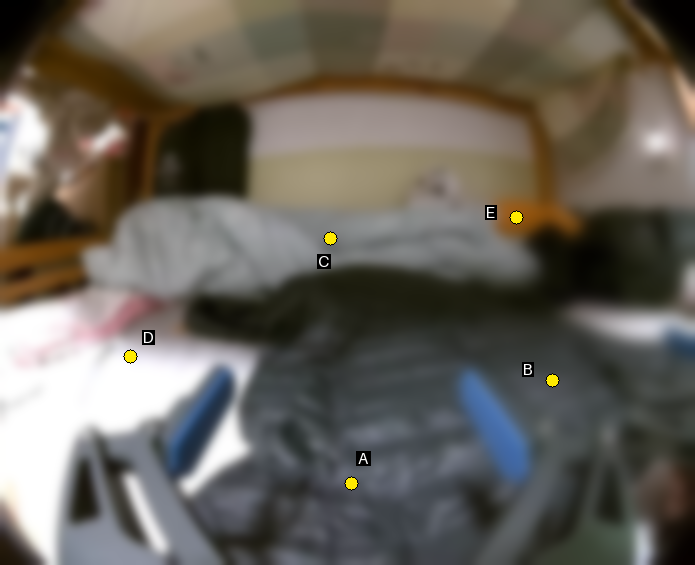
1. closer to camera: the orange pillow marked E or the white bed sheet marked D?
white bed sheet
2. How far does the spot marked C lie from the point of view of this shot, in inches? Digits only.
30.9
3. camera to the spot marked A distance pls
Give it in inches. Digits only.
5.8
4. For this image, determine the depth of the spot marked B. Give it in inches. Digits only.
8.5
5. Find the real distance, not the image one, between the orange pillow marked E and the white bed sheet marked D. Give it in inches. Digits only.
51.4
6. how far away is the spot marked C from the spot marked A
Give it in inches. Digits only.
27.6
